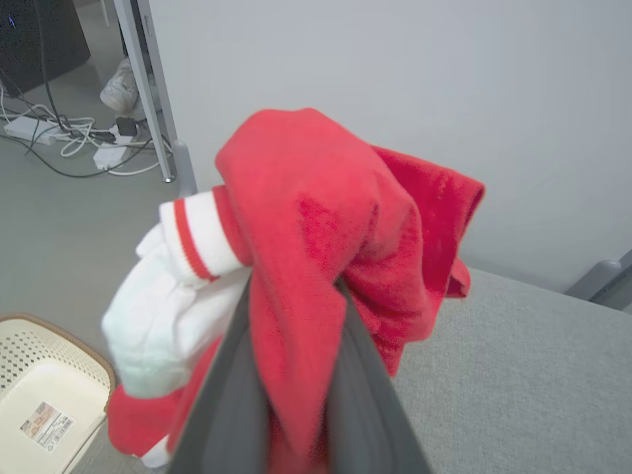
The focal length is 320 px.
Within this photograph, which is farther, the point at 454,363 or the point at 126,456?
the point at 454,363

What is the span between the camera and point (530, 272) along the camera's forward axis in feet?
2.301

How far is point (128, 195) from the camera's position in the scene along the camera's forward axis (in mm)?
1002

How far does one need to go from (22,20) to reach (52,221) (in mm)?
1172

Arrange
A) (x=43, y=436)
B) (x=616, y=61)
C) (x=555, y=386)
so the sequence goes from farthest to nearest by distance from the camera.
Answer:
1. (x=43, y=436)
2. (x=616, y=61)
3. (x=555, y=386)

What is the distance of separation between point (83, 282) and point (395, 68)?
865 mm

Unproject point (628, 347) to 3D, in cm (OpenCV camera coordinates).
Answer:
(35.7, 12.6, 36.5)

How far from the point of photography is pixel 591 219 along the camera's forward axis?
57.9cm

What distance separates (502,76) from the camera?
480 millimetres

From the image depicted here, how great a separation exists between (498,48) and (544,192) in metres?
0.269

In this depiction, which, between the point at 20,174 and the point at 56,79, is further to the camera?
the point at 56,79

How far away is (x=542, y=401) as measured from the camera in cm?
31.0

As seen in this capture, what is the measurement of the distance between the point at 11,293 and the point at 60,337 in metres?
0.387

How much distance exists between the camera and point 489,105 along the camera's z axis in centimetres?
51.3

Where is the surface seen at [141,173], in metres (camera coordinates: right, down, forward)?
(-0.604, -0.220, 1.080)

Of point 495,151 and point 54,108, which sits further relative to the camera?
point 54,108

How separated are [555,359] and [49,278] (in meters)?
1.044

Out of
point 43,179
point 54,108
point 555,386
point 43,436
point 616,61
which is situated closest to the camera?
point 555,386

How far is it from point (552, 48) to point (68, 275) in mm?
1098

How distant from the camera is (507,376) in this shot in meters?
0.326

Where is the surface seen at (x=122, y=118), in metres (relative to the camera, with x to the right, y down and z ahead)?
(-0.739, -0.451, 1.170)

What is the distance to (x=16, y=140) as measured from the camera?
1.187 meters

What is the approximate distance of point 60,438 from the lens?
0.548 metres
